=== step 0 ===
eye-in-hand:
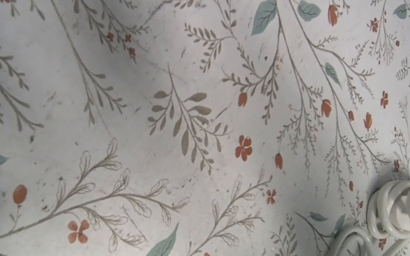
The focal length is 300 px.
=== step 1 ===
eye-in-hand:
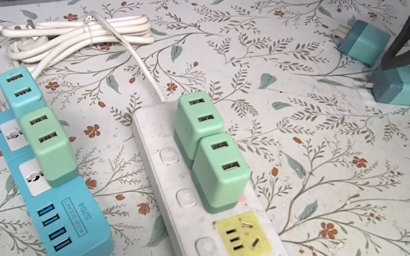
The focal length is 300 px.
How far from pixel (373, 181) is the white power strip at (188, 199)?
20 cm
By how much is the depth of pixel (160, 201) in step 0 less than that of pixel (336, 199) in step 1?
14 cm
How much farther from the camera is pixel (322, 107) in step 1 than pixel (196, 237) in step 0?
20 cm
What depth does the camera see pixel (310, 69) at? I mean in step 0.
27 cm
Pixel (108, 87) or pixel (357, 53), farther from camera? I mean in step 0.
Pixel (357, 53)
